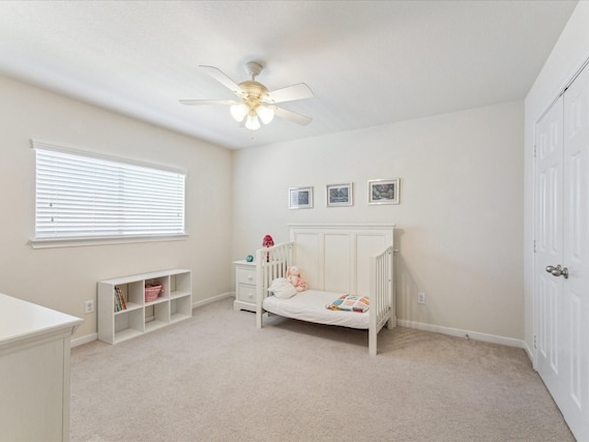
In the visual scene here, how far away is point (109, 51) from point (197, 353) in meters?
2.50

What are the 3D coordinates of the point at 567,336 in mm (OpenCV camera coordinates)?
(1627, 688, 1567)

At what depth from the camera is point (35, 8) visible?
5.38ft

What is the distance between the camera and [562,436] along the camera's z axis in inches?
58.2

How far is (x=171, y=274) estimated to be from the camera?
3466 millimetres

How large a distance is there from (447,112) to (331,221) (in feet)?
5.96

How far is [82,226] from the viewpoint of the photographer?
9.60 feet

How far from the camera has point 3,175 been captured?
2.46 meters

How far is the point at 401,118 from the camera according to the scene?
3.11 metres

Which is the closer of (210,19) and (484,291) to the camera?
(210,19)

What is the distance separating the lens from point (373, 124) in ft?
10.9

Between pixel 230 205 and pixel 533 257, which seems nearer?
pixel 533 257

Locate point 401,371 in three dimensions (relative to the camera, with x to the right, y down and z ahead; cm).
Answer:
(87, 121, 221)

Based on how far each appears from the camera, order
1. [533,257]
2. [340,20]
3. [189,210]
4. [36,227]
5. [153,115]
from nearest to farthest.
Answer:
[340,20] → [533,257] → [36,227] → [153,115] → [189,210]

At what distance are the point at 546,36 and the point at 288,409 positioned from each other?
2898 mm

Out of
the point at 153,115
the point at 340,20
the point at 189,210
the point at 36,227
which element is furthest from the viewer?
the point at 189,210

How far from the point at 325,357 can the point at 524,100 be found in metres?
3.03

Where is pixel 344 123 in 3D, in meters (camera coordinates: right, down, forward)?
(0.61, -1.16, 3.31)

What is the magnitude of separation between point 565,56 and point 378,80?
1.18 metres

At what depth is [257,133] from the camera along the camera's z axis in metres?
3.77

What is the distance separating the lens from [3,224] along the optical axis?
2.45 meters

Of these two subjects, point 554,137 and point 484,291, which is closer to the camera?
point 554,137

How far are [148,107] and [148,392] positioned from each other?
261 cm
